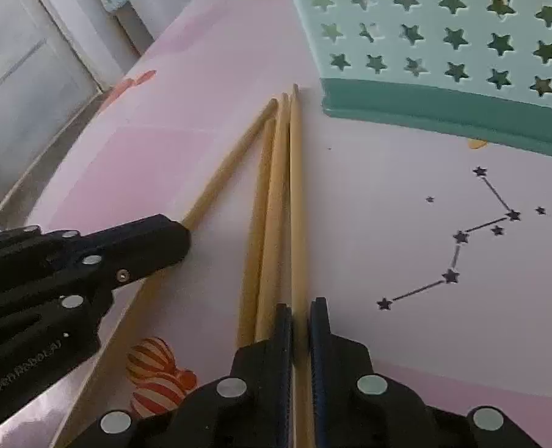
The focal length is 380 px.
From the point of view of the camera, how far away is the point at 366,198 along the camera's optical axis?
0.150 m

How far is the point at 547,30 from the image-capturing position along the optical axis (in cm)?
9.2

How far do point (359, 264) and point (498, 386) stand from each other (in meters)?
0.066

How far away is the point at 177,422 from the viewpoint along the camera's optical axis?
0.221ft

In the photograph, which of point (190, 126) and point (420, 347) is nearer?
point (420, 347)

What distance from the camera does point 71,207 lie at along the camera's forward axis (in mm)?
223

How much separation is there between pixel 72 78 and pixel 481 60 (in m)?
1.831

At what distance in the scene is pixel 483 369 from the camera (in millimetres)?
97

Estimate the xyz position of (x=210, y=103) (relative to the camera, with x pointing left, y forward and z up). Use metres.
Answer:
(0.043, 0.233, 0.078)

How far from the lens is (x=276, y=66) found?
23.5 centimetres

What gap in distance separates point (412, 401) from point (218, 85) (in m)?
0.231

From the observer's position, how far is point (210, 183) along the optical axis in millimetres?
181

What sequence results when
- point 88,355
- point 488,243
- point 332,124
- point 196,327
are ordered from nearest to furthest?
point 88,355
point 488,243
point 196,327
point 332,124

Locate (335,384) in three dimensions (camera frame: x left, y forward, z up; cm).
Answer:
(-1.4, 8.1, -3.8)

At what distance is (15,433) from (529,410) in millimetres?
222

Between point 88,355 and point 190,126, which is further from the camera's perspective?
point 190,126

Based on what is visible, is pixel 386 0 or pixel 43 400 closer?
pixel 386 0

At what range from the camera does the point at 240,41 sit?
0.279 m

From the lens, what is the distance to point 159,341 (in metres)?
0.142

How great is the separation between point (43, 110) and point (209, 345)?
1767 millimetres

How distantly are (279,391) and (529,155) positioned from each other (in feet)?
0.454

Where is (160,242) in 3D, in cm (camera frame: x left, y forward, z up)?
(4.7, 14.8, -0.7)

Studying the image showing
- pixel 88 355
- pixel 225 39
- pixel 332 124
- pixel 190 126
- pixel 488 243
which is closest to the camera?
pixel 88 355
